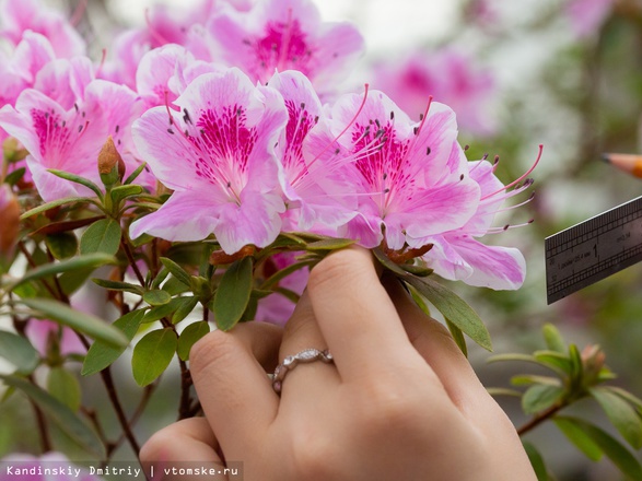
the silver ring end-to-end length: 17 millimeters
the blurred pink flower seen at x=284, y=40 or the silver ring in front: the silver ring
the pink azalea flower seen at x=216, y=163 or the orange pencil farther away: the orange pencil
